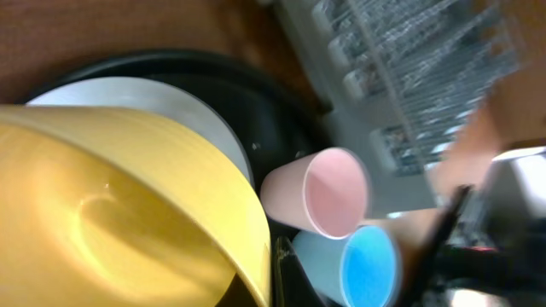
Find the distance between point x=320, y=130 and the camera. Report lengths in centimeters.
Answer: approximately 33.4 cm
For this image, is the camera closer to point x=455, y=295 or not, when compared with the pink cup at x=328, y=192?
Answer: no
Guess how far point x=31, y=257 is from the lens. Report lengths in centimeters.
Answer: approximately 11.0 cm
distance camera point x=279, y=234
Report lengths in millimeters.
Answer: approximately 294 mm
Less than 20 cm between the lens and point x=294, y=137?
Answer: no
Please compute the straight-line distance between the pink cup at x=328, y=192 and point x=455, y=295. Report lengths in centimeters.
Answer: approximately 35.5 cm
